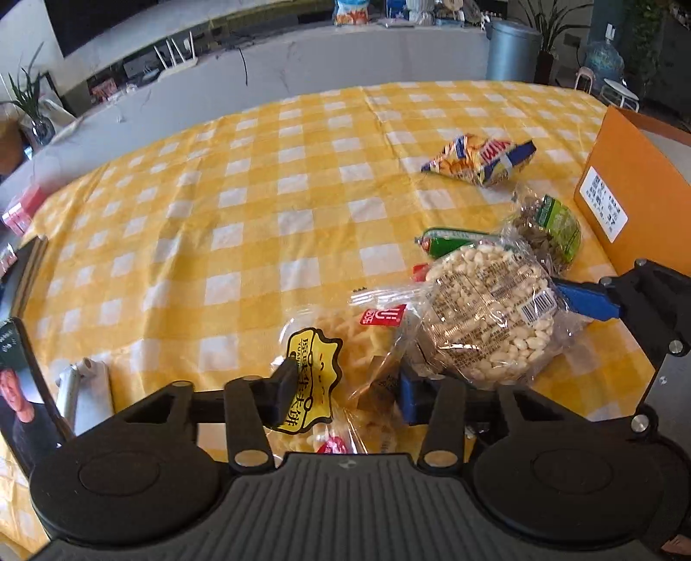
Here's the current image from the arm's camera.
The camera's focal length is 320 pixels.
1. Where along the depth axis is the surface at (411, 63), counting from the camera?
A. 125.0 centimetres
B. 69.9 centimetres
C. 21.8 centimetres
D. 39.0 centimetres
A. 125.0 centimetres
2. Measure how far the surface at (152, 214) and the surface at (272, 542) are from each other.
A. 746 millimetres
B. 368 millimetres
B. 368 millimetres
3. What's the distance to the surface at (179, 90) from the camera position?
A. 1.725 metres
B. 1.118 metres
B. 1.118 metres
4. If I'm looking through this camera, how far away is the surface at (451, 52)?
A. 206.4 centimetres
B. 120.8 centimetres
B. 120.8 centimetres
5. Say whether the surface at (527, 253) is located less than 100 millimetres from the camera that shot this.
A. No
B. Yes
A. No
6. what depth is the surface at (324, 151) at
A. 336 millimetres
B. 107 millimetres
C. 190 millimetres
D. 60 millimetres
A. 336 millimetres
